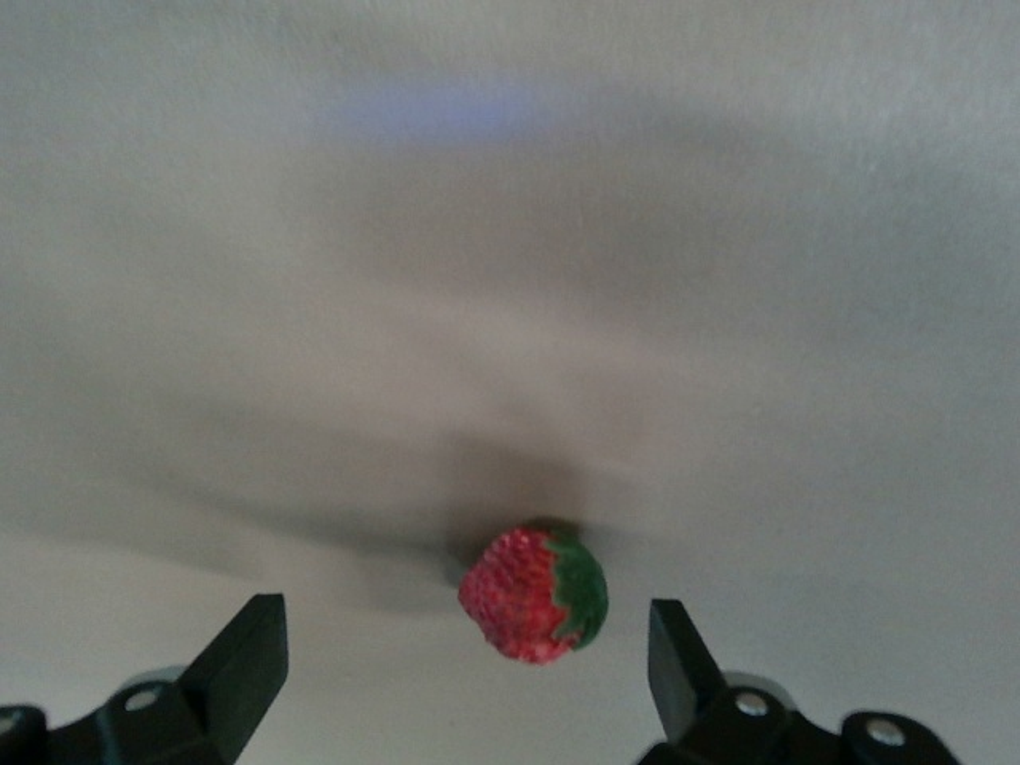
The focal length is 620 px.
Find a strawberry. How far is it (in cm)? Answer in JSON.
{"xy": [536, 598], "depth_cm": 14.5}
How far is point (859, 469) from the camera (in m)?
0.152
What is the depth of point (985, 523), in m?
0.159
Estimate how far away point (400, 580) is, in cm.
17.4
